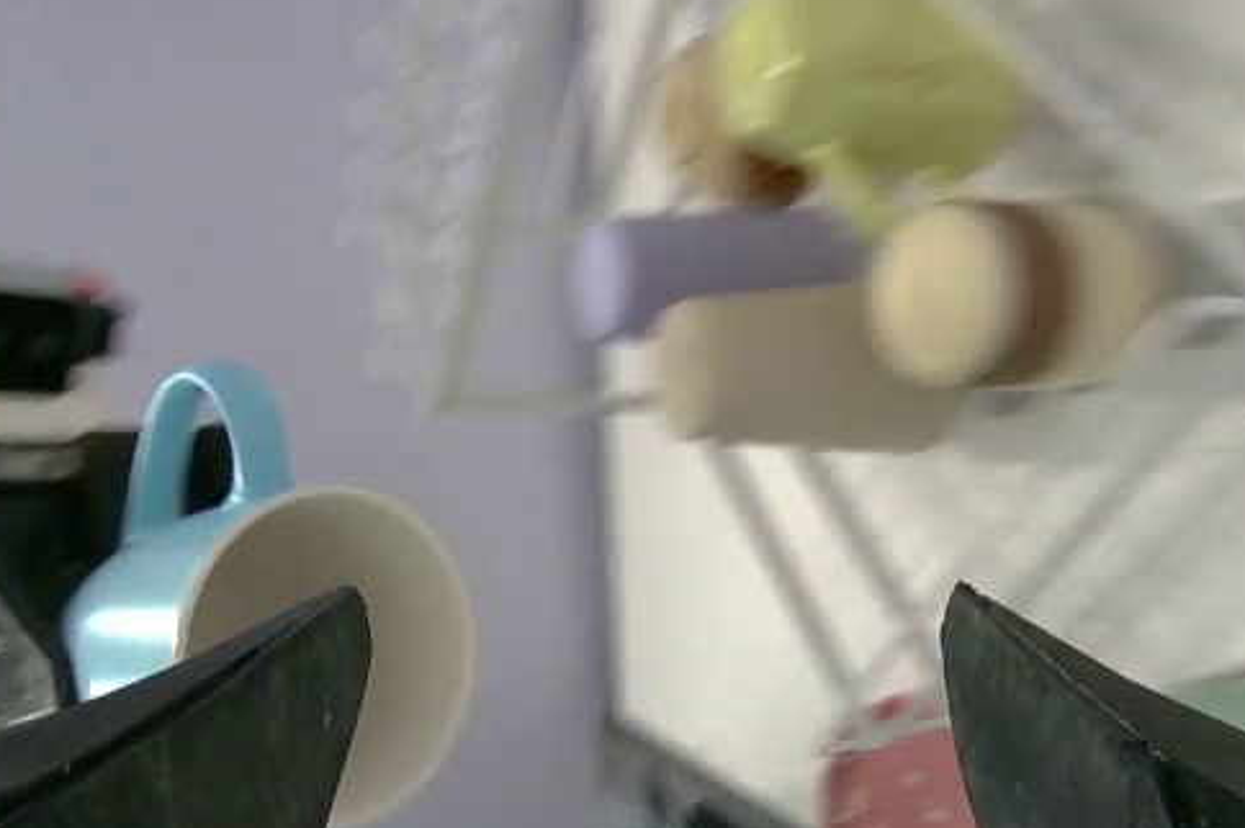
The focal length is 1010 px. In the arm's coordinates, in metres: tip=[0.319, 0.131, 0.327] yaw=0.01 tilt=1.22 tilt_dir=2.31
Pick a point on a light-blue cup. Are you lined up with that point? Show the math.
Light-blue cup: pixel (189, 582)
Where the gripper would land if lowered straight down: right of the picture
Gap right in the picture ≈ -0.112 m
Gap up in the picture ≈ -0.010 m
Picture right, in the arm's axes = (cos(yaw), sin(yaw)) = (cos(0.01), sin(0.01)) = (1.000, 0.010)
Picture up, in the arm's axes = (-sin(yaw), cos(yaw)) = (-0.010, 1.000)
Move = gap right × picture right + gap up × picture up = -0.112 × (1.000, 0.010) + (-0.010) × (-0.010, 1.000) = (-0.112, -0.011) m
New position = tip + move = (0.319, 0.131) + (-0.112, -0.011) = (0.207, 0.120) m
Distance to move = √((-0.112)² + (-0.011)²) = 0.113 m
Lined up (within 0.02 m)? 0.113 ≥ 0.02, so no
